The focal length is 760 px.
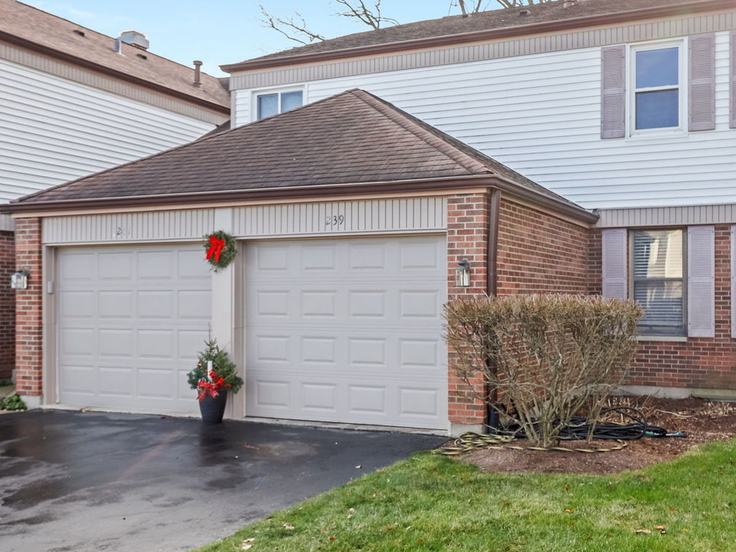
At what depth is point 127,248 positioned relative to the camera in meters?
11.2

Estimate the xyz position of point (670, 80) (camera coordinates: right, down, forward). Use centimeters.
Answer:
(468, -302, 1162)

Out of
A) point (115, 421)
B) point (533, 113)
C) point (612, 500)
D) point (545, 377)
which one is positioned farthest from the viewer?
point (533, 113)

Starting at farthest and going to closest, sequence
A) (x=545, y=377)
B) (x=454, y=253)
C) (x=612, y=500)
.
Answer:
(x=454, y=253) > (x=545, y=377) > (x=612, y=500)

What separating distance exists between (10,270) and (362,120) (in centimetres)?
749

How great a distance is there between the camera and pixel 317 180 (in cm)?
968

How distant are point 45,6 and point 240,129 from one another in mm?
8365

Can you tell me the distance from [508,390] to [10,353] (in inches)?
411

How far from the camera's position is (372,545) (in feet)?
16.0

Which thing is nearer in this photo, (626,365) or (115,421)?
(626,365)

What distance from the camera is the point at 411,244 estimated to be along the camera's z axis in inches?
366

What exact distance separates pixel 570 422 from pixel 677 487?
231cm

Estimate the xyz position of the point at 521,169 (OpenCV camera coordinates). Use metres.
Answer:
(2.56, -1.76, 12.60)

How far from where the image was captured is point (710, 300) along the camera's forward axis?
11.1m

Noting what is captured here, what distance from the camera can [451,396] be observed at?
8.60m

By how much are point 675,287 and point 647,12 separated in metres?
4.24

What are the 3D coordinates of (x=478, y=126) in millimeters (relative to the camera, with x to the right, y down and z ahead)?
(1896, -2547, 13070)

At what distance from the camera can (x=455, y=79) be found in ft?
43.5

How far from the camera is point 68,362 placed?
456 inches

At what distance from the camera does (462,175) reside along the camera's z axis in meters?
8.61

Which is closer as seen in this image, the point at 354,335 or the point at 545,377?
the point at 545,377

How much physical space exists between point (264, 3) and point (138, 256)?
15.1 m
